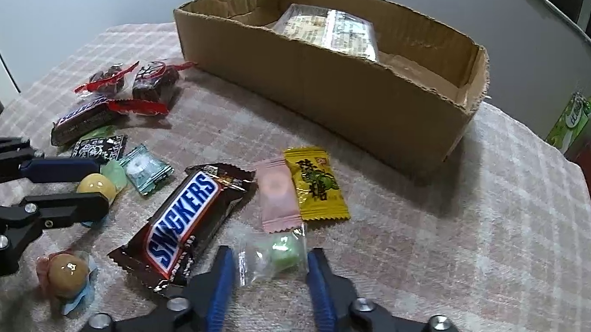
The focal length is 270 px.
(1) Hey, how wide's the yellow candy packet located at <319, 194>?
Solution: Roughly 2.4 cm.
(2) Please compute the straight-line distance between the yellow candy packet located at <319, 194> and the cardboard box located at <407, 107>.
Solution: About 6.8 cm, straight-line.
